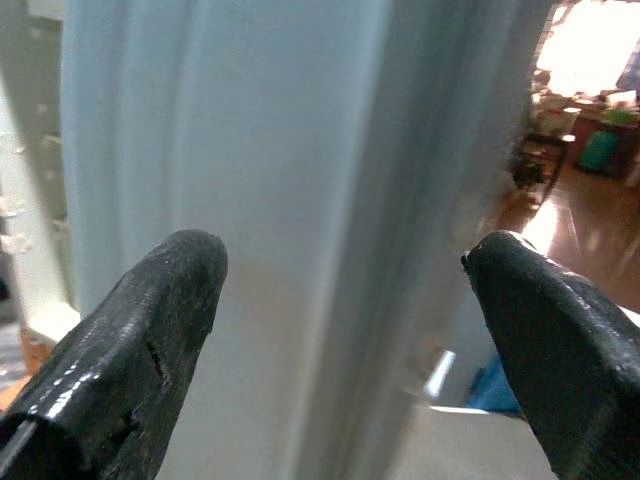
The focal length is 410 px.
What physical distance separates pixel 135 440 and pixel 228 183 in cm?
8.1

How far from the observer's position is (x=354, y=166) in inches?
4.33

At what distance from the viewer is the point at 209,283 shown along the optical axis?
0.290 ft

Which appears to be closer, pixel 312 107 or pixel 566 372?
pixel 566 372

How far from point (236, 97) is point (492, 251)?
77mm

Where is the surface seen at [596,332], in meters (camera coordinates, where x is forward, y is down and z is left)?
(0.062, 0.015, -0.044)

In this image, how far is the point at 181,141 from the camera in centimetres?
12.5

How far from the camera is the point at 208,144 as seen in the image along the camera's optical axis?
4.76 inches

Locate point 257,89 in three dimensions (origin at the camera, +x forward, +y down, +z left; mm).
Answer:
(106, -39, 16)

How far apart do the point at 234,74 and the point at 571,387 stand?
0.337 feet

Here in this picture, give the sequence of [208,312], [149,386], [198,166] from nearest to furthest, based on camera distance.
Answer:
[149,386] < [208,312] < [198,166]

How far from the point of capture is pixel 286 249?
11.7 centimetres

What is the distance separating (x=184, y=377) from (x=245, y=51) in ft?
0.269

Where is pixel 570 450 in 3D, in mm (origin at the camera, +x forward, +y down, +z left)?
(65, 35, -42)

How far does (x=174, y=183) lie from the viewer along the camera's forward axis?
14.0 cm

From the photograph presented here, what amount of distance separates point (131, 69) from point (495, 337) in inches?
5.24

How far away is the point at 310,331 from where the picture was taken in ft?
0.422

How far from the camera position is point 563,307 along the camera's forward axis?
68 millimetres

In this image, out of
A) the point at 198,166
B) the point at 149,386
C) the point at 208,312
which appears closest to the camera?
the point at 149,386

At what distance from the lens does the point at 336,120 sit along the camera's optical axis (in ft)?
0.359

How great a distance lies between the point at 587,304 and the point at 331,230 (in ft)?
0.206

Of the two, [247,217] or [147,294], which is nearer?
[147,294]

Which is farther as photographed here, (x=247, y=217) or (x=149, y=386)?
(x=247, y=217)
